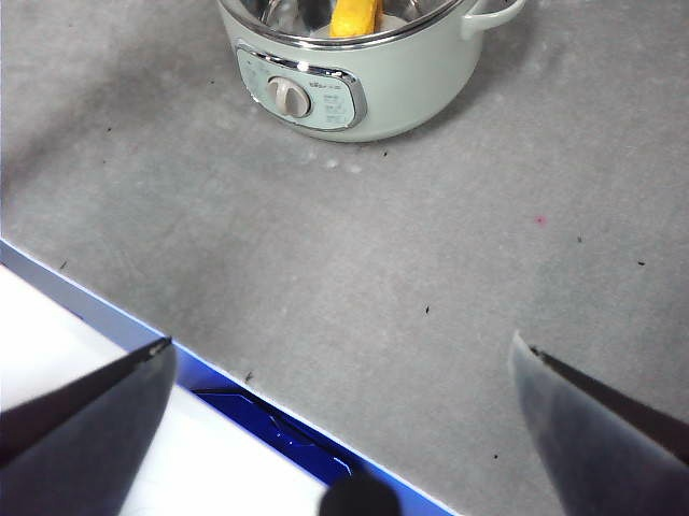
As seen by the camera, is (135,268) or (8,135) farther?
(8,135)

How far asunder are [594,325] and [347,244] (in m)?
0.220

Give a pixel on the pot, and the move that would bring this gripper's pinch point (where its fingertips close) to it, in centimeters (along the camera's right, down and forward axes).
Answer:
(398, 98), offset (3.9, -16.1, 28.2)

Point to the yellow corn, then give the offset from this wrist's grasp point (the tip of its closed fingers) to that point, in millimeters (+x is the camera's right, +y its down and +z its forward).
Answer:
(355,16), offset (2, -240, 302)

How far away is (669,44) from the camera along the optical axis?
499 mm

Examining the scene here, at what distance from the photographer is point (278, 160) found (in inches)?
19.28

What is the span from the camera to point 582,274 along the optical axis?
0.416 metres

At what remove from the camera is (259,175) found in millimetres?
485

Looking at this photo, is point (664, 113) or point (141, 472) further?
point (664, 113)

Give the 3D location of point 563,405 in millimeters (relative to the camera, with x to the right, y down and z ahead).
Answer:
(47, 33, 108)

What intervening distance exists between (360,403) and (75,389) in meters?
0.319

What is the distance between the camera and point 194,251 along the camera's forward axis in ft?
1.505

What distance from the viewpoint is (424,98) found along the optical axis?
431mm

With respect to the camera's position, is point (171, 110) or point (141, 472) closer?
point (141, 472)

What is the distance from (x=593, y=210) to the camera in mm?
437

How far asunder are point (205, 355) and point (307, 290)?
0.339 feet

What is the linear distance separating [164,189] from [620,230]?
43.0 centimetres

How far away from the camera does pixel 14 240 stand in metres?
0.478

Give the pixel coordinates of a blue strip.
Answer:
(247, 413)

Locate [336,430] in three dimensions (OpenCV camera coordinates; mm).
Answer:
(-13, 139, 387)
